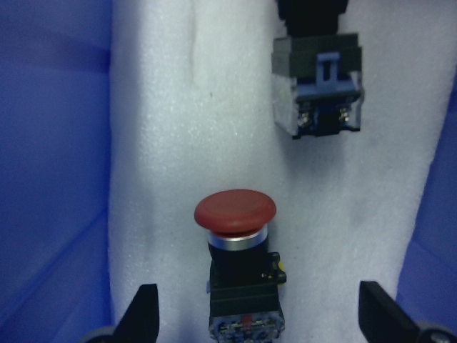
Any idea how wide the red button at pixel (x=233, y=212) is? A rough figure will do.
about 4 centimetres
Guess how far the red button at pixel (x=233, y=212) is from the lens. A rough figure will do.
about 15 centimetres
